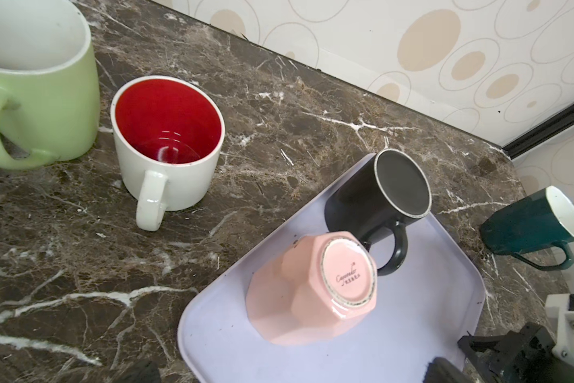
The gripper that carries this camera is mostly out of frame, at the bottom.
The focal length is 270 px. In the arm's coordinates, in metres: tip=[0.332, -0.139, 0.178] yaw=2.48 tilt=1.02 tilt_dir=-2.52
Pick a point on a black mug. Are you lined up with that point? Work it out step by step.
Black mug: pixel (381, 200)
Where the gripper would land if it went straight down: (204, 378)
Gap right in the image ~ 0.131 m
Gap up in the image ~ 0.141 m
Image right, in the arm's axes = (cos(yaw), sin(yaw)) = (cos(2.48), sin(2.48)) = (-0.789, 0.614)
Image up, in the arm's axes = (-sin(yaw), cos(yaw)) = (-0.614, -0.789)
Move = gap right * image right + gap up * image up = 0.131 * (-0.789, 0.614) + 0.141 * (-0.614, -0.789) = (-0.190, -0.031) m
New position = tip + move = (0.332, -0.139) + (-0.190, -0.031) = (0.142, -0.170) m
Length of the move = sqrt((-0.190)**2 + (-0.031)**2) = 0.193 m
Lined up (within 0.02 m)? 0.193 >= 0.02, so no
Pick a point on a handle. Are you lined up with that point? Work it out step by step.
Handle: pixel (150, 207)
Where the gripper would land if it went straight down: (204, 378)
Gap right in the image ~ -0.065 m
Gap up in the image ~ 0.106 m
Image right, in the arm's axes = (cos(yaw), sin(yaw)) = (cos(2.48), sin(2.48)) = (-0.789, 0.614)
Image up, in the arm's axes = (-sin(yaw), cos(yaw)) = (-0.614, -0.789)
Move = gap right * image right + gap up * image up = -0.065 * (-0.789, 0.614) + 0.106 * (-0.614, -0.789) = (-0.014, -0.124) m
New position = tip + move = (0.332, -0.139) + (-0.014, -0.124) = (0.318, -0.263) m
Length of the move = sqrt((-0.014)**2 + (-0.124)**2) = 0.125 m
Lined up (within 0.02 m)? 0.125 >= 0.02, so no
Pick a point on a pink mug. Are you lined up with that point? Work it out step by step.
Pink mug: pixel (311, 295)
Where the gripper would land if it went straight down: (204, 378)
Gap right in the image ~ 0.046 m
Gap up in the image ~ 0.046 m
Image right, in the arm's axes = (cos(yaw), sin(yaw)) = (cos(2.48), sin(2.48)) = (-0.789, 0.614)
Image up, in the arm's axes = (-sin(yaw), cos(yaw)) = (-0.614, -0.789)
Move = gap right * image right + gap up * image up = 0.046 * (-0.789, 0.614) + 0.046 * (-0.614, -0.789) = (-0.065, -0.008) m
New position = tip + move = (0.332, -0.139) + (-0.065, -0.008) = (0.267, -0.147) m
Length of the move = sqrt((-0.065)**2 + (-0.008)**2) = 0.065 m
Lined up (within 0.02 m)? 0.065 >= 0.02, so no
